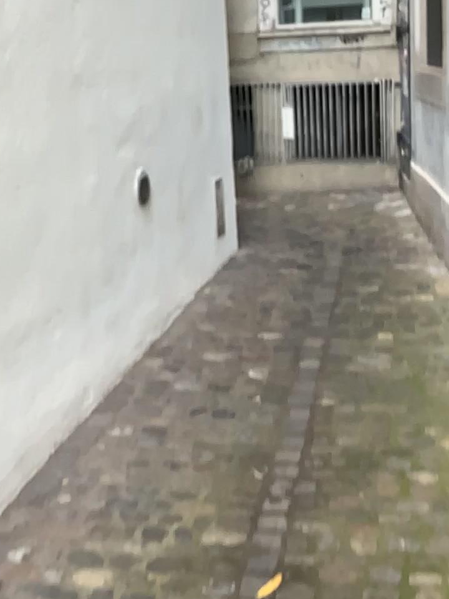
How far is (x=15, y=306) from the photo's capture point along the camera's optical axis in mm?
3187

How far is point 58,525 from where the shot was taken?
2.99 metres

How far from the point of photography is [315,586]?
2653mm

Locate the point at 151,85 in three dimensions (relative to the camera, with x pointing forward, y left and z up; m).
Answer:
(4.35, 0.32, 0.93)

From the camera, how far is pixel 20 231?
3197mm

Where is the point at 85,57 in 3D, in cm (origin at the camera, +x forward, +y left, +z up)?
(364, 51, 88)

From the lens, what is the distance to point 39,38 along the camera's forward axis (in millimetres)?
3264

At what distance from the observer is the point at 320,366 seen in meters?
4.03

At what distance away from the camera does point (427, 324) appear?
14.4ft

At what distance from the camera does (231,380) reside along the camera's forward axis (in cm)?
395

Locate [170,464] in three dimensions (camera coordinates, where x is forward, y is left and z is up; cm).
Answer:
(332, 17, -53)

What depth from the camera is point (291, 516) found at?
2980 mm
